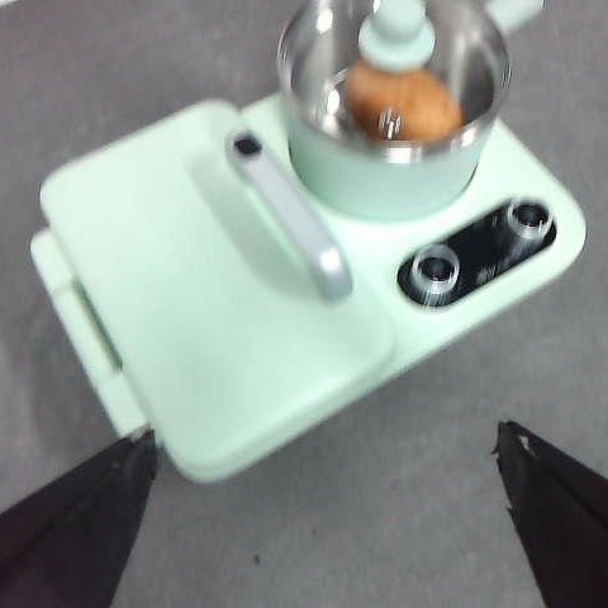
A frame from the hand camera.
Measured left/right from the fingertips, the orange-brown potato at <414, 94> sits 57 mm right.
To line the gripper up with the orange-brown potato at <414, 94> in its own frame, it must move 68 mm up.
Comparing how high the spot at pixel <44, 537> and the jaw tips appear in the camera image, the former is lower.
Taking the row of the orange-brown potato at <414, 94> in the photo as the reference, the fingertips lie below it.
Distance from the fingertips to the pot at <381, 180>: 291 mm.
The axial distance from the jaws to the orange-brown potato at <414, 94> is 304 mm.
